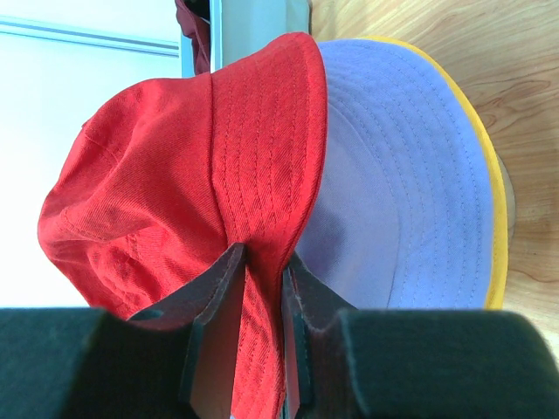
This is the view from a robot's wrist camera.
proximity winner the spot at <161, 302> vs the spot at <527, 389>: spot at <527, 389>
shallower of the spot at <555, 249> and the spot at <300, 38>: spot at <300, 38>
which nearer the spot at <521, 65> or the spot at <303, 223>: spot at <303, 223>
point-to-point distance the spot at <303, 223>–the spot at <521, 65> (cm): 22
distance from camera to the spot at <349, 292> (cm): 17
